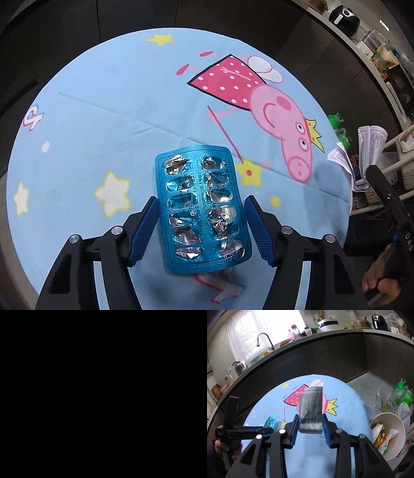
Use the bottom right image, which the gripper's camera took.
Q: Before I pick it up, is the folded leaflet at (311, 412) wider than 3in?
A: no
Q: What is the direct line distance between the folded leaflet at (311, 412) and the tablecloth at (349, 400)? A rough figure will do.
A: 6in
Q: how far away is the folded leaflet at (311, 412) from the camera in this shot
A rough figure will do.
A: 5in
